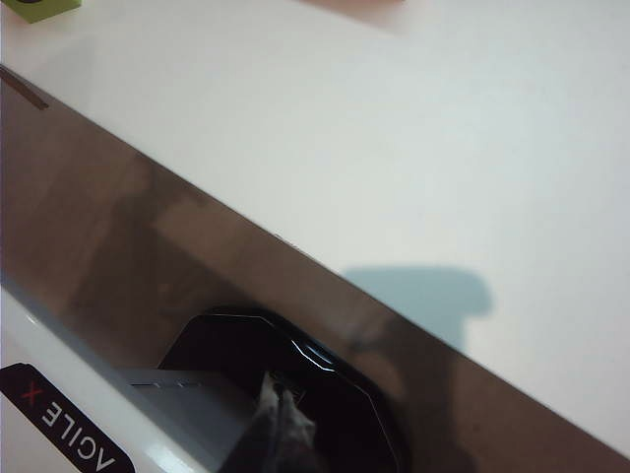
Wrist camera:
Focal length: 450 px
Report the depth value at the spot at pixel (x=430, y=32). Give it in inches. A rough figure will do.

11 inches

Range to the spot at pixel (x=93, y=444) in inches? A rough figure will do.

11 inches

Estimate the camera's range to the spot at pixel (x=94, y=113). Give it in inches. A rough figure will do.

13 inches

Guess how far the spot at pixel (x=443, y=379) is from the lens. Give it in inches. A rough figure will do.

37 inches

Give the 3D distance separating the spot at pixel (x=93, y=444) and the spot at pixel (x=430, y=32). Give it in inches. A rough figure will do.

14 inches

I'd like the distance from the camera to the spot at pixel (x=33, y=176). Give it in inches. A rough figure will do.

50 inches

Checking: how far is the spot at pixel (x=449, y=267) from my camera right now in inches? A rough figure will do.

10 inches

